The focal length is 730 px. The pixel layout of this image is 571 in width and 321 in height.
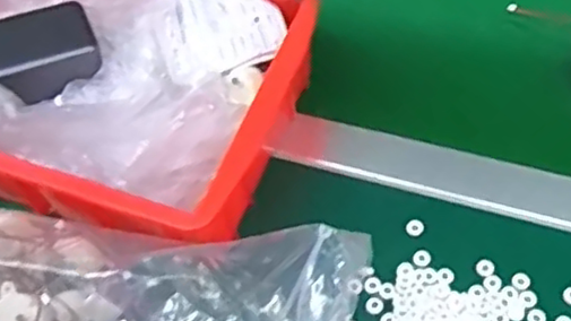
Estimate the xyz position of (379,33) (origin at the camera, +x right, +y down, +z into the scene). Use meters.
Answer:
(0.080, -0.108, 0.612)

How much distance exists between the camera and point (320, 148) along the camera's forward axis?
55.1cm

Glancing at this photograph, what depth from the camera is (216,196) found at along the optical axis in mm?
422

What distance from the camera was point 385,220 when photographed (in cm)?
50.0

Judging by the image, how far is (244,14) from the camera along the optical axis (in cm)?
51.7

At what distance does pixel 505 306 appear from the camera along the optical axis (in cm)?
46.0

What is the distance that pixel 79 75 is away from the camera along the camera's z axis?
0.524m

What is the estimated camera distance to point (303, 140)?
21.74 inches

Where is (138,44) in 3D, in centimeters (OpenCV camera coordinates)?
(-10.7, -8.5, 53.4)

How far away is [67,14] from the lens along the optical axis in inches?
20.78

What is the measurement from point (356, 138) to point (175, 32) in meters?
0.156

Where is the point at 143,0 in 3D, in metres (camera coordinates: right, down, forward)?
(-0.103, -0.117, 0.530)

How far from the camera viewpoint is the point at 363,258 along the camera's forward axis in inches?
15.74

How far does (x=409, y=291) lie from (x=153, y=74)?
23.0cm
